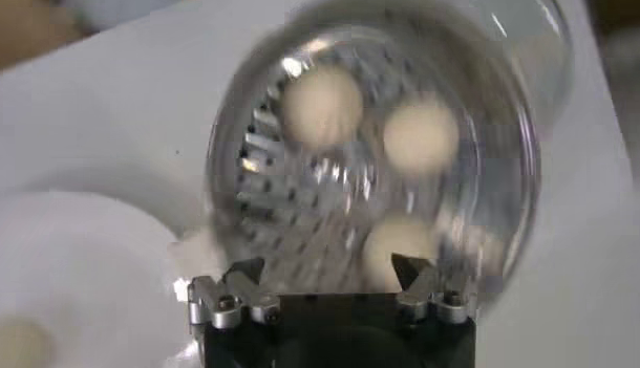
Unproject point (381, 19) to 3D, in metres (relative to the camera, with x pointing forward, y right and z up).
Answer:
(0.297, 0.053, 0.141)

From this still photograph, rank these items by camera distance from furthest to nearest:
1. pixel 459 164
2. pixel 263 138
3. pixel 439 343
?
1. pixel 459 164
2. pixel 263 138
3. pixel 439 343

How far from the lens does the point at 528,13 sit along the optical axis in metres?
0.558

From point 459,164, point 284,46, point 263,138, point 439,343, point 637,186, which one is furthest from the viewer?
point 637,186

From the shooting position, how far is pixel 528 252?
23.76 inches

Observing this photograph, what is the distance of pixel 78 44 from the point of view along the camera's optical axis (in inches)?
15.76

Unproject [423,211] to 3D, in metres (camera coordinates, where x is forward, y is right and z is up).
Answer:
(0.359, 0.107, -0.028)

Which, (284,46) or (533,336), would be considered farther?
(533,336)

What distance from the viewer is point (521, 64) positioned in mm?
560

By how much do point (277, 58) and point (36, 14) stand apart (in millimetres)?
1034

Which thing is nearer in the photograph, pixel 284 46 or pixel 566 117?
pixel 284 46

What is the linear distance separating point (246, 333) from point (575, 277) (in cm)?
71.2

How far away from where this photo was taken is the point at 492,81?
31.2 centimetres

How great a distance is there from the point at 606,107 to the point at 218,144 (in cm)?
72.0

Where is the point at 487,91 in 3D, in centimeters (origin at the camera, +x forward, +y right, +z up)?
(32.5, 15.7, 8.7)

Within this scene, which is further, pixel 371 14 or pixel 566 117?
pixel 566 117

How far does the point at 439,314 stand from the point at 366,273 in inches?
7.44

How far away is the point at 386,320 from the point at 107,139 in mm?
406

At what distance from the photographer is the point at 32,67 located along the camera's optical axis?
38.9cm

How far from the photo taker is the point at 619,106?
640 mm

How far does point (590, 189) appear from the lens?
2.074 feet

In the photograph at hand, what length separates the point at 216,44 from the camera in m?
0.441

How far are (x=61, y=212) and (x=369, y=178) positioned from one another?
347 mm
